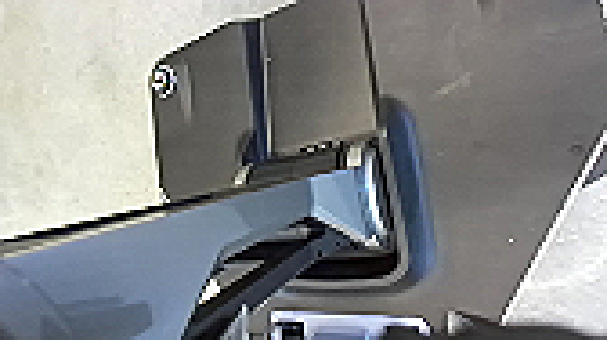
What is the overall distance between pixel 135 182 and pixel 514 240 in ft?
3.40

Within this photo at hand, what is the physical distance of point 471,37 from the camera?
14.24 inches

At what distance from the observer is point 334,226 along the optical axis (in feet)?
0.96

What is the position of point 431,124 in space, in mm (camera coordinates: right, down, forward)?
(148, -52, 374)

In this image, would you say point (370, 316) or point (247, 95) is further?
point (247, 95)

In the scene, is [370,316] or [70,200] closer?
[370,316]

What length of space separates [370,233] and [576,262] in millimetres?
465

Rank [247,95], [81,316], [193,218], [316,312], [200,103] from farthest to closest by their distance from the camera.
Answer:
[200,103]
[247,95]
[316,312]
[193,218]
[81,316]

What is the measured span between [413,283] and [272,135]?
0.29 meters

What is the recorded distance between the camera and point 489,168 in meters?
0.35

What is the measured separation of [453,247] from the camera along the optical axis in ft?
1.18

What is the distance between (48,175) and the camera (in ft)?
4.12

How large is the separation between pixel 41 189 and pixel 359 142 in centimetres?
144.4

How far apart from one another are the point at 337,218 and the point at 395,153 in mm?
121

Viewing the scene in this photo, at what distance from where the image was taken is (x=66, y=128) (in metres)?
1.17

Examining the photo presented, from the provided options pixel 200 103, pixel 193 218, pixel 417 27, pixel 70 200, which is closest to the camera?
pixel 193 218

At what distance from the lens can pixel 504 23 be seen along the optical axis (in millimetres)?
348

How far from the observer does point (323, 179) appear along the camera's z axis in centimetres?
27.7

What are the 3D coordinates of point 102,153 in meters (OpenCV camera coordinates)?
(-0.671, -0.054, 1.096)

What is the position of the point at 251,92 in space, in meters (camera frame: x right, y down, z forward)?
(-0.080, -0.121, 0.507)

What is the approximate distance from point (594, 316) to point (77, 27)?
151.9cm

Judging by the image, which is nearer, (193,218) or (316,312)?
(193,218)

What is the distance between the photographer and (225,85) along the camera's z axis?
0.53 meters
